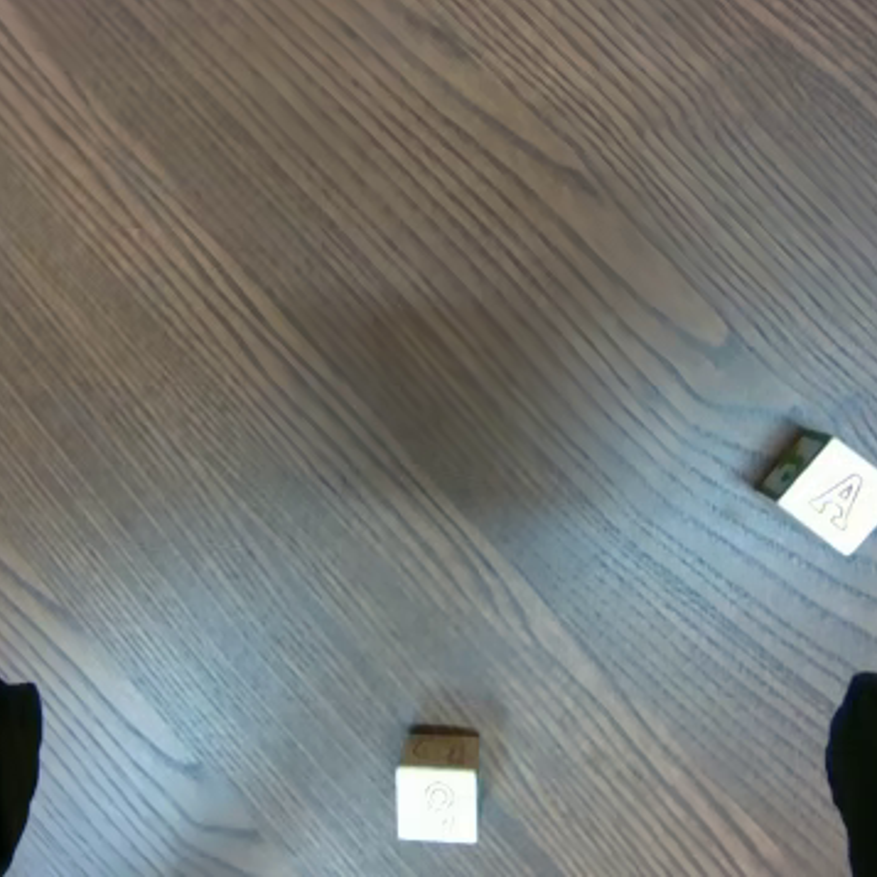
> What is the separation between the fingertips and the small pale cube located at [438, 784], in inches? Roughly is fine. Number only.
9
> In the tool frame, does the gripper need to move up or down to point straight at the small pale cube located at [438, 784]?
down
